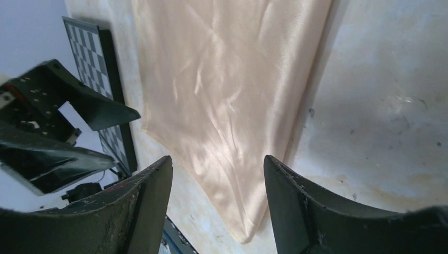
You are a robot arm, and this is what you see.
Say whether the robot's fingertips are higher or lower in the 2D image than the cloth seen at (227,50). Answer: lower
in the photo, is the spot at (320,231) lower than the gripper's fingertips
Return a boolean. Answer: true
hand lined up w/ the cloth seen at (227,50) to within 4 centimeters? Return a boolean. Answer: true
